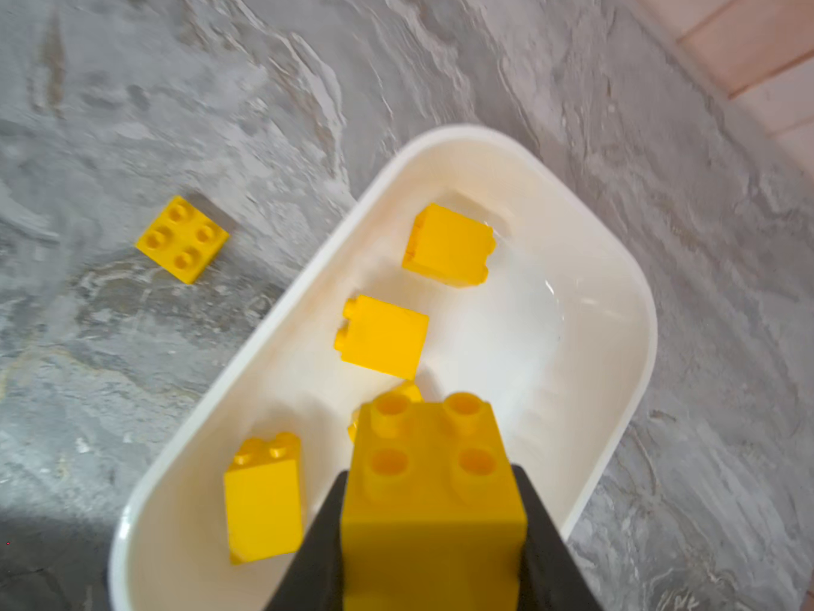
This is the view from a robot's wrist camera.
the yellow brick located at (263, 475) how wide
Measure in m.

~0.034 meters.

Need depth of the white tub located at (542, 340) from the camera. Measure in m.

~0.258 meters.

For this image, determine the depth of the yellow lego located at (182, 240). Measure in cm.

~20.6 centimeters.

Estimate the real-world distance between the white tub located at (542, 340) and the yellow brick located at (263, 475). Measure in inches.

~6.8 inches.

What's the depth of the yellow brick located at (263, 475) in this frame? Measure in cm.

~18.5 centimeters.

